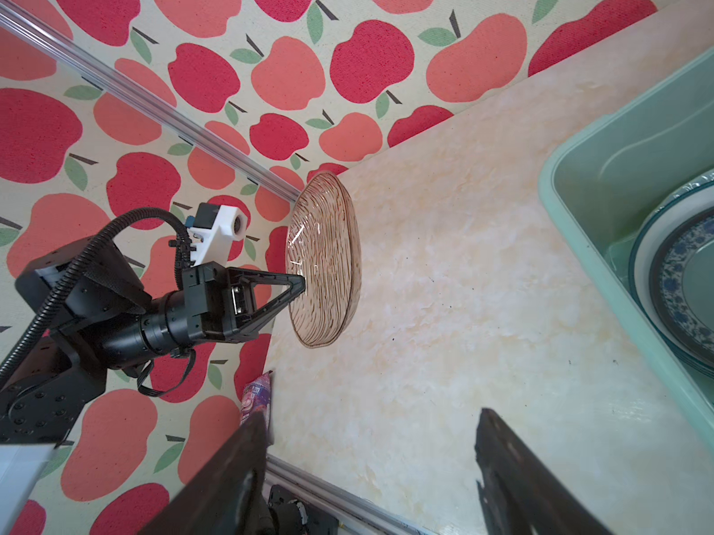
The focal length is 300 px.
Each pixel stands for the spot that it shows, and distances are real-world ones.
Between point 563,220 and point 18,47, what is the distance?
3.242 ft

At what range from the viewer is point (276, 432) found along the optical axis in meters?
0.707

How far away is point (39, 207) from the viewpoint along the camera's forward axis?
604 mm

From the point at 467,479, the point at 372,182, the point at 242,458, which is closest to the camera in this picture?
the point at 242,458

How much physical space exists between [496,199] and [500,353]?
24.8cm

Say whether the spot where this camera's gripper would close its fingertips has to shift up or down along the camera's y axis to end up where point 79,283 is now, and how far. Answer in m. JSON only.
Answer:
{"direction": "up", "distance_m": 0.036}

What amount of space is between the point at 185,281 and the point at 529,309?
17.13 inches

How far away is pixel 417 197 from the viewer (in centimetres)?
65.1

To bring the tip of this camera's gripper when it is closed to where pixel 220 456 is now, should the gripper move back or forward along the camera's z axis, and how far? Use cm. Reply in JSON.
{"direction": "back", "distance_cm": 1.8}

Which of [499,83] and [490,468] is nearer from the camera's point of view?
[490,468]

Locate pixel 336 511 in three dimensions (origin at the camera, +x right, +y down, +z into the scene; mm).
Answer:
(-34, 393, 531)

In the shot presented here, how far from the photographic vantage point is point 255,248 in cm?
90.8

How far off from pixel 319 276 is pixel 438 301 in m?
0.270

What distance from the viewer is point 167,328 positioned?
0.305 meters

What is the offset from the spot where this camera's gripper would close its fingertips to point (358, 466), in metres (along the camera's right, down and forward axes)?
(0.000, 0.273, 0.433)

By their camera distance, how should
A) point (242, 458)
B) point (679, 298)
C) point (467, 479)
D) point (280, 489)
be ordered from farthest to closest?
point (280, 489), point (467, 479), point (679, 298), point (242, 458)

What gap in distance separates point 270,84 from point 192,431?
0.786 meters

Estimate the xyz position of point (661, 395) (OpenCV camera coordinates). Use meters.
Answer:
(0.320, 0.125, 0.307)

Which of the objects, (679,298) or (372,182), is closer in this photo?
(679,298)

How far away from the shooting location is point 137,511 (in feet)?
2.178

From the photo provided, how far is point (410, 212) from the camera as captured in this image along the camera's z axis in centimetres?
65.1

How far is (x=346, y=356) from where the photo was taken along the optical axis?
63.4 cm

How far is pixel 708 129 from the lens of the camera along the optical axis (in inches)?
10.03

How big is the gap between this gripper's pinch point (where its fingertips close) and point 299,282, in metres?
0.242

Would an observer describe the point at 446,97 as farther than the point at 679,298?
Yes

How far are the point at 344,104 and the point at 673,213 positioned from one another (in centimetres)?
61.5

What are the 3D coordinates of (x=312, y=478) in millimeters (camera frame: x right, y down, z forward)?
(-84, 378, 591)
